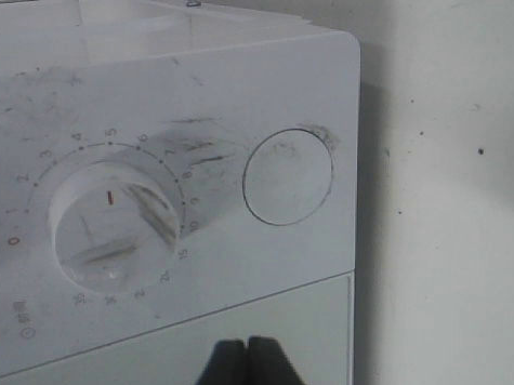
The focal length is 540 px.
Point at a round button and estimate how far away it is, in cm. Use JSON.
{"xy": [289, 176], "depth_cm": 19.0}
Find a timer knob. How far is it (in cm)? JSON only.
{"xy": [110, 231], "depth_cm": 15.5}
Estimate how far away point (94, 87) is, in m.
0.155
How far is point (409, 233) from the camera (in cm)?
21.0
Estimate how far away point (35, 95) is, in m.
0.150
